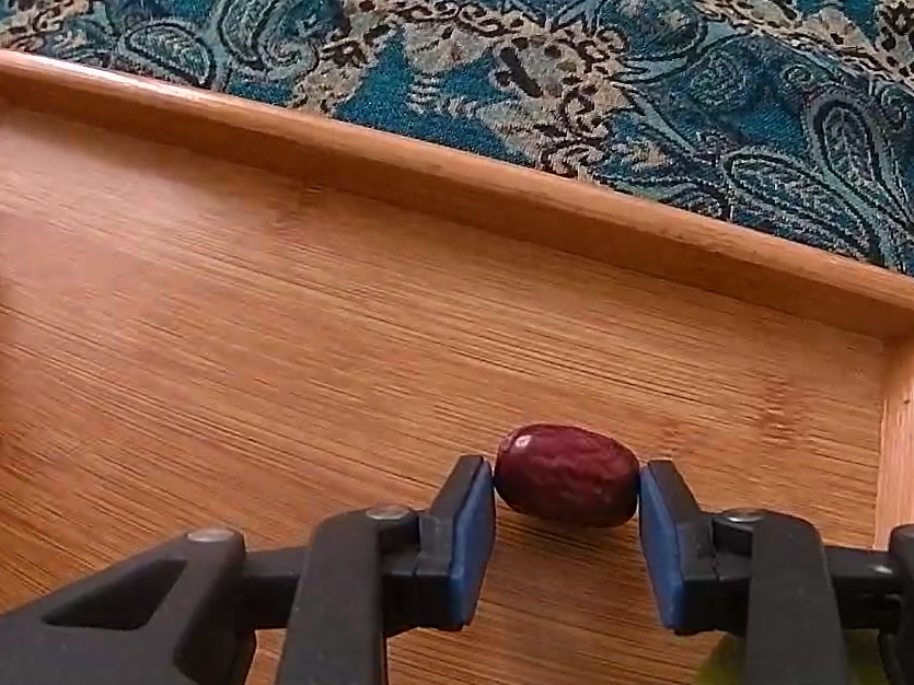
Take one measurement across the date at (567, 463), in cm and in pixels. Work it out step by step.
Physical span: about 1.9 cm
Opposite edges: (561, 523), (571, 426)
Apparent span = sqrt((571 - 561)^2 + (523 - 426)^2) = 98 px
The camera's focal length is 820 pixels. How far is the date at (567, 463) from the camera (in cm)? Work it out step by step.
Distance from the camera = focal length * physical span / apparent span = 820 * 1.9 / 98 = 15.9 cm
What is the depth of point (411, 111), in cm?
26.7
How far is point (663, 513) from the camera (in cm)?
11.4
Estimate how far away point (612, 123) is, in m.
0.27
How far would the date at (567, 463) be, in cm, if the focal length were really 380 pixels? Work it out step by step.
Distance from the camera = focal length * physical span / apparent span = 380 * 1.9 / 98 = 7.4 cm
